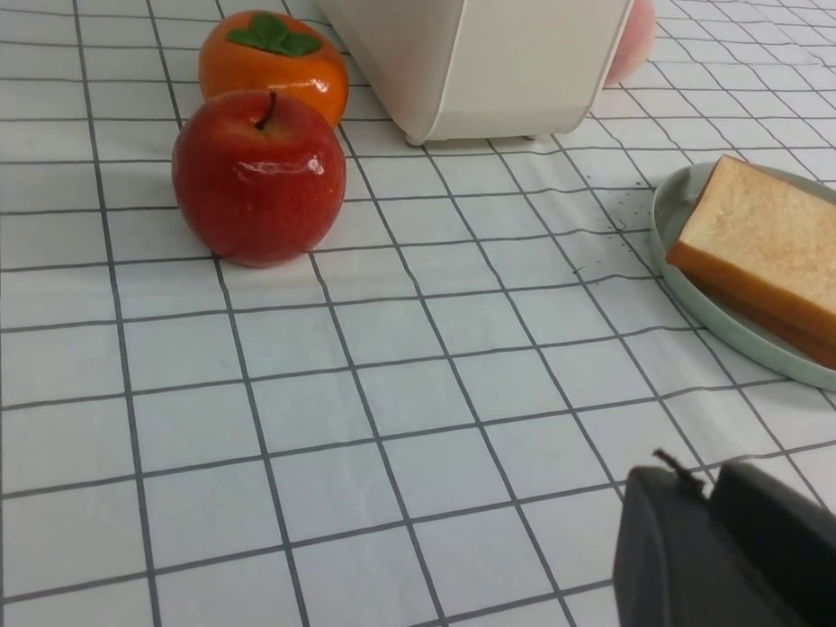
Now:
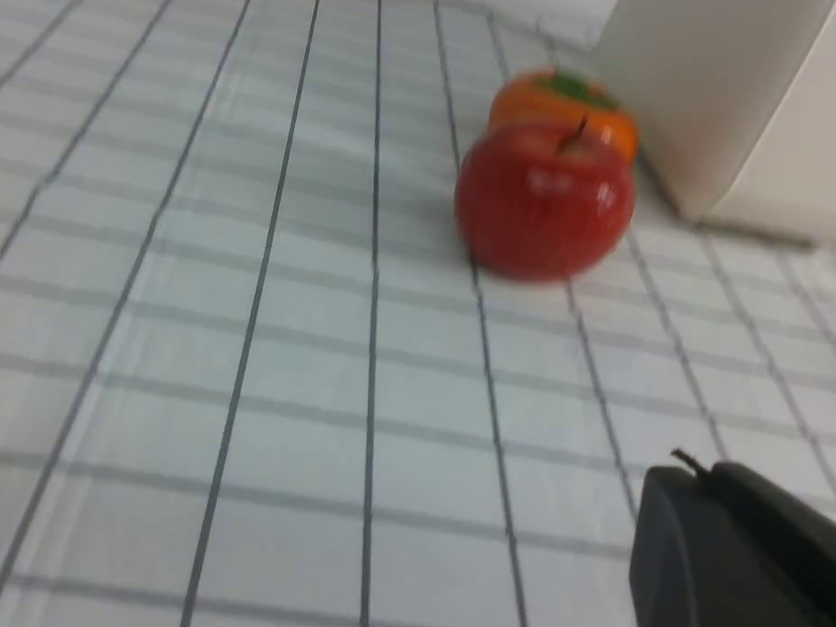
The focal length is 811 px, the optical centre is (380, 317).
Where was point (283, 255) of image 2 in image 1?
[15, 307]
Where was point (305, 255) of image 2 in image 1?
[41, 301]
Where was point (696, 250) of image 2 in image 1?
[425, 173]
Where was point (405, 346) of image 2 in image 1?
[161, 378]
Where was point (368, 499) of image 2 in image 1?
[149, 557]
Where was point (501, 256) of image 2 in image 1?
[234, 260]
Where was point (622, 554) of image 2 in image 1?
[384, 523]
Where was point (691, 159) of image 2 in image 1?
[402, 92]
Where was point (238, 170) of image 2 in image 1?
out of view
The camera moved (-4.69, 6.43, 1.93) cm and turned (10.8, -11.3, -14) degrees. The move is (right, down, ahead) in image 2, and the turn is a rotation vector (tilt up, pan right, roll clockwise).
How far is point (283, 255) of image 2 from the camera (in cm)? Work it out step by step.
In image 1: (15, 307)
Lens distortion: small
Corrected for the turn = (15, 307) rotated by (-10.8, 11.3, 14) degrees = (185, 391)
Parallax in y = 391 − 255 = 136 px
Pixels from centre = 391 − 317 = 74 px
Depth = (focal length × move down − pixels from centre × move ahead) ÷ parallax = (811 × 6.43 − 74 × 1.93) ÷ 136 = (5214.73 − 142.82) ÷ 136 = 5071.91 ÷ 136 = 37.3 cm
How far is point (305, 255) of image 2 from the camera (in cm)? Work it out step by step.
In image 1: (41, 301)
Lens distortion: small
Corrected for the turn = (41, 301) rotated by (-10.8, 11.3, 14) degrees = (209, 392)
Parallax in y = 392 − 255 = 137 px
Pixels from centre = 392 − 317 = 75 px
Depth = (focal length × move down − pixels from centre × move ahead) ÷ parallax = (811 × 6.43 − 75 × 1.93) ÷ 137 = (5214.73 − 144.75) ÷ 137 = 5069.98 ÷ 137 = 37.0 cm
